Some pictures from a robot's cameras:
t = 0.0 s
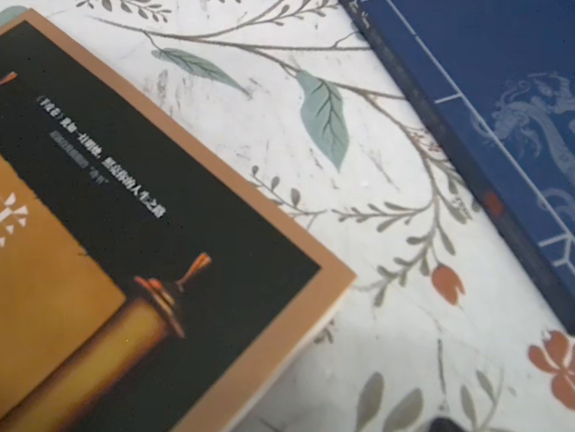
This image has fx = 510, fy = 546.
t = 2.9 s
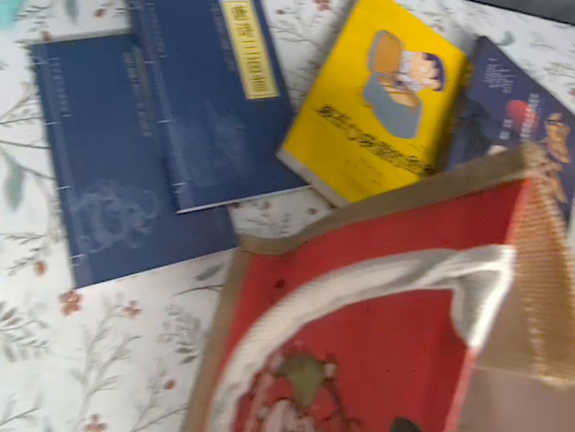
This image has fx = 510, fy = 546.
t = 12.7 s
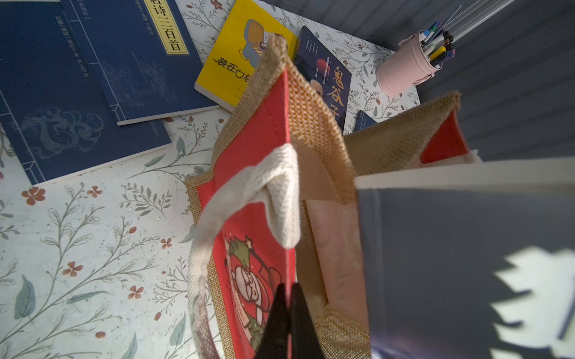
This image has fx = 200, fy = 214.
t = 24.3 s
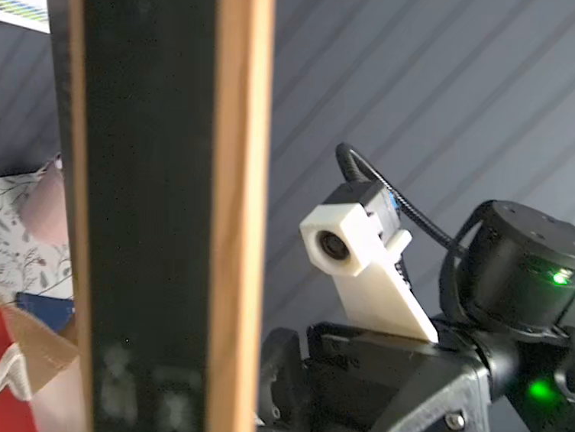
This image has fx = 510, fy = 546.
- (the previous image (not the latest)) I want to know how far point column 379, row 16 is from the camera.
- About 49.8 cm.
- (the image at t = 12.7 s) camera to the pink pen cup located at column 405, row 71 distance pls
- 48.7 cm from the camera.
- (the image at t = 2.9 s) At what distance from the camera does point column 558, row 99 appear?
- Somewhere near 58.4 cm.
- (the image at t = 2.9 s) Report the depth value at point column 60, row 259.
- 35.4 cm, roughly.
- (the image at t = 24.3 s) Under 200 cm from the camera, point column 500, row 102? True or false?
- true
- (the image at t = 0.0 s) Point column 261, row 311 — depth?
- It's roughly 12.2 cm from the lens.
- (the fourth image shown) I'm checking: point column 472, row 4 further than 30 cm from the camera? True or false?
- true
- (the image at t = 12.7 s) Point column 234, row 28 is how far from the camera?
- Roughly 33.5 cm from the viewpoint.
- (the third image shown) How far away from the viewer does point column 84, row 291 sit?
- It's about 20.7 cm away.
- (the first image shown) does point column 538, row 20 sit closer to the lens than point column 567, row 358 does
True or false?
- false
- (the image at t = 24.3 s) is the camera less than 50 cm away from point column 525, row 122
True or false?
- false
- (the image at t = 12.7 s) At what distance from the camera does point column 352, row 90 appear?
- Maybe 48.2 cm.
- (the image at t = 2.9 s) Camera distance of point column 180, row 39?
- It's roughly 41.1 cm from the lens.
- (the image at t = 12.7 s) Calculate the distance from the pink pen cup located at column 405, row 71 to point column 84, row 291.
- The distance is about 66.7 cm.
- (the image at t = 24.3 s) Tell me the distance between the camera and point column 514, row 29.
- Close to 78.7 cm.
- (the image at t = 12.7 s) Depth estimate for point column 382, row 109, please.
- Point column 382, row 109 sits about 53.0 cm away.
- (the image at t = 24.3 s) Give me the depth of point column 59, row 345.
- I'd say 37.8 cm.
